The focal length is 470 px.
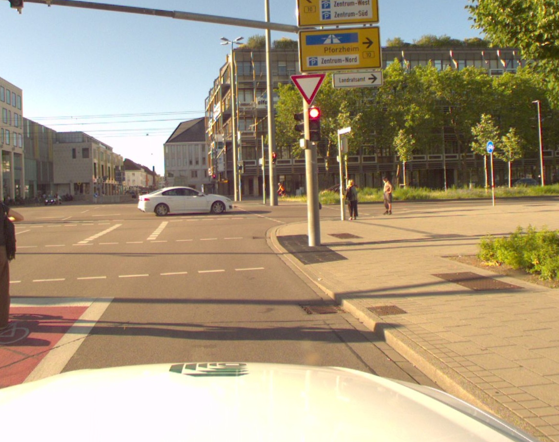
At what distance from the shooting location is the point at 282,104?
184 ft

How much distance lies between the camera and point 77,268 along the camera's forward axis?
8.47m

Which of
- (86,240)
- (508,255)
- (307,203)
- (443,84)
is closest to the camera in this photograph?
(508,255)

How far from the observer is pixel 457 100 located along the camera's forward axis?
63.2 meters

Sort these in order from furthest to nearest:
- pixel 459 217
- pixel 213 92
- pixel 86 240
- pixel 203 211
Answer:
pixel 213 92 > pixel 203 211 > pixel 459 217 > pixel 86 240

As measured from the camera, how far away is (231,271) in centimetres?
842

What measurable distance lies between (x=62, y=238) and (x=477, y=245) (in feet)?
35.9

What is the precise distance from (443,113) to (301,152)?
2060cm

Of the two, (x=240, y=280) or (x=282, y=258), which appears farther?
(x=282, y=258)

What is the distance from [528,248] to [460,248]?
2.54m

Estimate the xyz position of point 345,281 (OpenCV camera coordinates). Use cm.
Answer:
(95, 90, 751)

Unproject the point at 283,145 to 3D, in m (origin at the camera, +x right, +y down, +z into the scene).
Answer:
(0.26, -10.65, 67.88)

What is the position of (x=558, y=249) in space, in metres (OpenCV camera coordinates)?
(3.81, 0.37, 7.39)

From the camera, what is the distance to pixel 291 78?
37.0 ft

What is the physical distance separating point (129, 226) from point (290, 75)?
31.2ft

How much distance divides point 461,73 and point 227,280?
205ft

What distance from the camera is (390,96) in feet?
205

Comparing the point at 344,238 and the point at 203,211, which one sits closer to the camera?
the point at 344,238

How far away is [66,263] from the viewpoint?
8967mm

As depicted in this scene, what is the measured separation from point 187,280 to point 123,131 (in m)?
27.5

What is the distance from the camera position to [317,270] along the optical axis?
847 cm

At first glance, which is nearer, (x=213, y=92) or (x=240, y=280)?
(x=240, y=280)

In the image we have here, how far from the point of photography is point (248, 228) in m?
16.2
